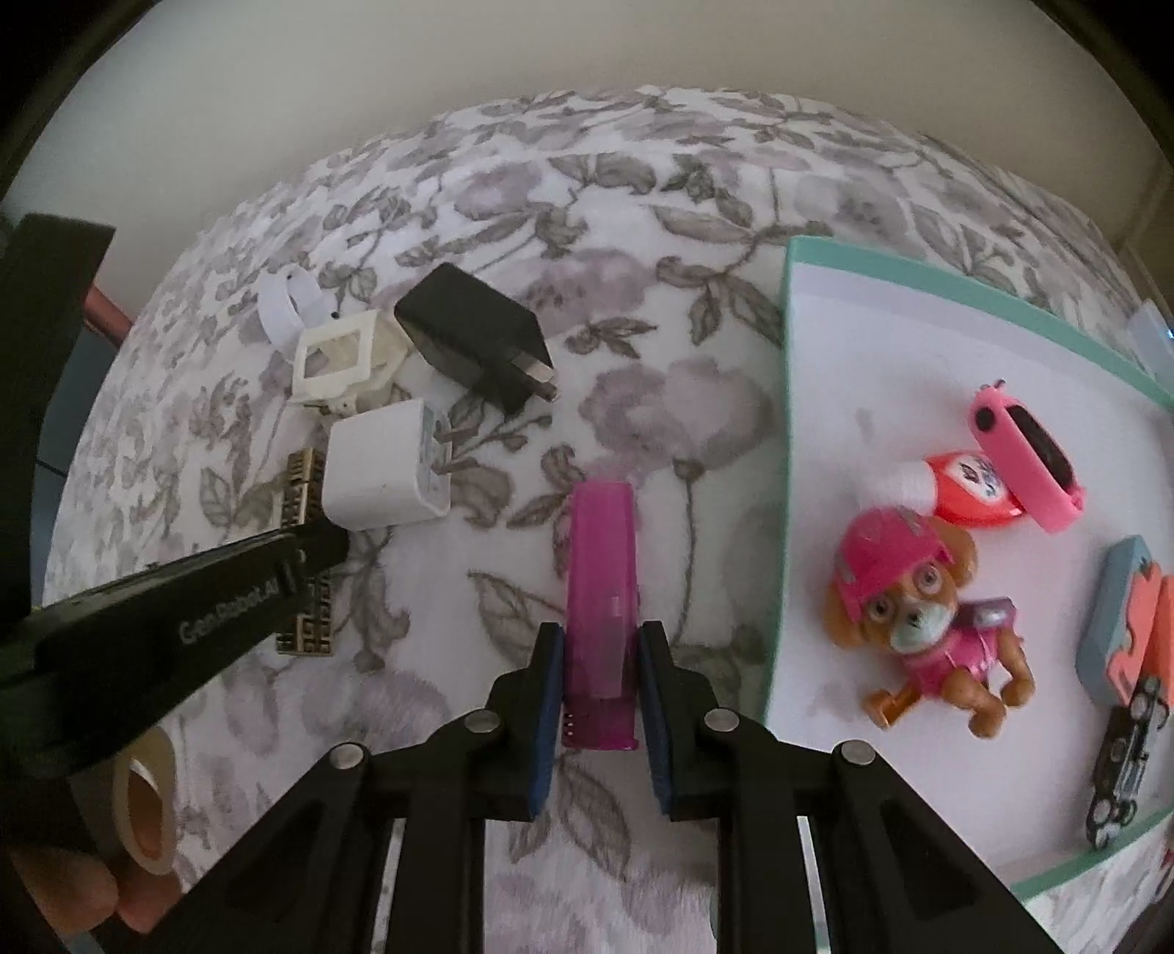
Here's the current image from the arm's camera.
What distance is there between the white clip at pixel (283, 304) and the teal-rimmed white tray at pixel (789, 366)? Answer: 23.1 centimetres
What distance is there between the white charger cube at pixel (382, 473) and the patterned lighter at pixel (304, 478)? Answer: 4.2 centimetres
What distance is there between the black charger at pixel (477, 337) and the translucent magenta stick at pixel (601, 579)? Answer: 8.6 centimetres
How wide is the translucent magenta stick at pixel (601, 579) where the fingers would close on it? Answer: 2.0 centimetres
